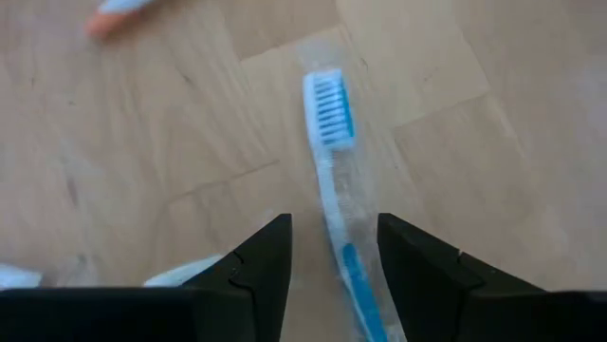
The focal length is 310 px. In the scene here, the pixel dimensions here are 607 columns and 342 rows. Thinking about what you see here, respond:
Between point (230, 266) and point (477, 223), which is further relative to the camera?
point (477, 223)

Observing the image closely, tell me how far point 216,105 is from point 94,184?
0.057 metres

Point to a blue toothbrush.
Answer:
(328,181)

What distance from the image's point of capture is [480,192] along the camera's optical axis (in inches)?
4.61

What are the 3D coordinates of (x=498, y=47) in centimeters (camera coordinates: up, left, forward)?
(5.3, -8.1, 12.7)

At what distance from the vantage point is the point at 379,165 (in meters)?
0.119

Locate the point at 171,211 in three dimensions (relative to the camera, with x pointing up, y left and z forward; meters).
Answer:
(-0.015, 0.051, 0.117)

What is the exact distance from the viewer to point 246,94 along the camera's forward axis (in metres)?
0.124

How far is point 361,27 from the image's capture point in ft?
0.423

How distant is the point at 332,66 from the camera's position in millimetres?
126

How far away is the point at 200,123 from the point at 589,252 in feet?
0.512

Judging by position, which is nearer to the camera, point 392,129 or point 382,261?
point 382,261

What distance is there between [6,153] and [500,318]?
17.0 centimetres

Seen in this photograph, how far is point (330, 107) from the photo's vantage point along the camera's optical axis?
12.1 centimetres

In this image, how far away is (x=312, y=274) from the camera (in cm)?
11.2

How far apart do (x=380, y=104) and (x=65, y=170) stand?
0.419 feet

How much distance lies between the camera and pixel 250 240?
0.265 ft

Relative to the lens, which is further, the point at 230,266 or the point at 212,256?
the point at 212,256
